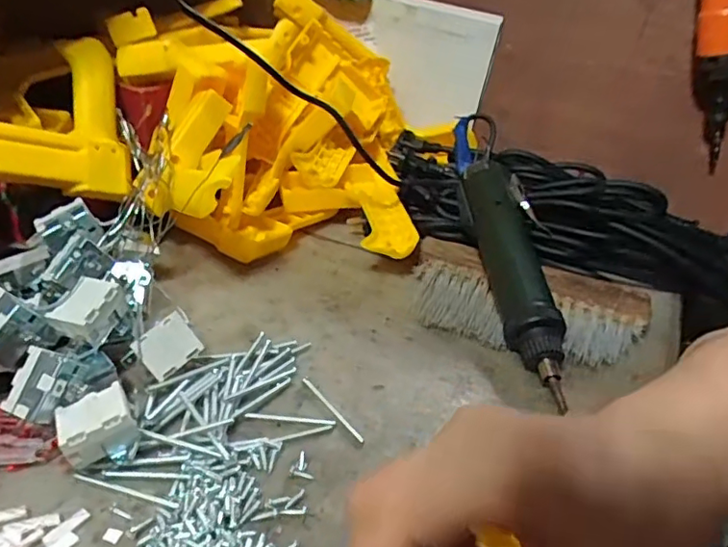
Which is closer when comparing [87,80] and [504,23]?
[87,80]

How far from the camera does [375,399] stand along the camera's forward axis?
0.377 metres

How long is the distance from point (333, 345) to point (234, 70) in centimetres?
27.3

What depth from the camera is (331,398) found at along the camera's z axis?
37.3cm

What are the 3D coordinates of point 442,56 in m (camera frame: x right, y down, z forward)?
(0.094, -0.260, 0.691)

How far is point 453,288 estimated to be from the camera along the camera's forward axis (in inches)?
19.32

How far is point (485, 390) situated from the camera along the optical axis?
15.55 inches

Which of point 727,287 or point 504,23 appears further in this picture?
point 504,23

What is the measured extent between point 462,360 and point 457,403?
0.045m

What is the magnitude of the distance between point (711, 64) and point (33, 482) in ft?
2.079

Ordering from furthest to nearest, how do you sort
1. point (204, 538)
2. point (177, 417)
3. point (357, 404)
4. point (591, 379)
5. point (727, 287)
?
point (727, 287)
point (591, 379)
point (357, 404)
point (177, 417)
point (204, 538)

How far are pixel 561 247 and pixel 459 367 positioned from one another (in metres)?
0.191

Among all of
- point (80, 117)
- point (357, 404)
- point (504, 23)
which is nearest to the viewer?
point (357, 404)

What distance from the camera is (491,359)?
426 mm

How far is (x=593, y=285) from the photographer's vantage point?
504 millimetres

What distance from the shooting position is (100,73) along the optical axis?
0.506 metres

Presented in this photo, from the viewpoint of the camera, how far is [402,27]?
2.180ft

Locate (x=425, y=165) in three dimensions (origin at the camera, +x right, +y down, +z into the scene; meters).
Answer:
(0.061, -0.109, 0.580)

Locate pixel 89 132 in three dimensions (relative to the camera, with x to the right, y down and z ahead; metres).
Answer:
(-0.238, -0.122, 0.480)

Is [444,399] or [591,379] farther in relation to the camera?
[591,379]

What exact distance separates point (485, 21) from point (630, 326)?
36.3cm

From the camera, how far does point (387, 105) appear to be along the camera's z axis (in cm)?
66.9

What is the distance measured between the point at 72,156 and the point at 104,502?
0.300 m
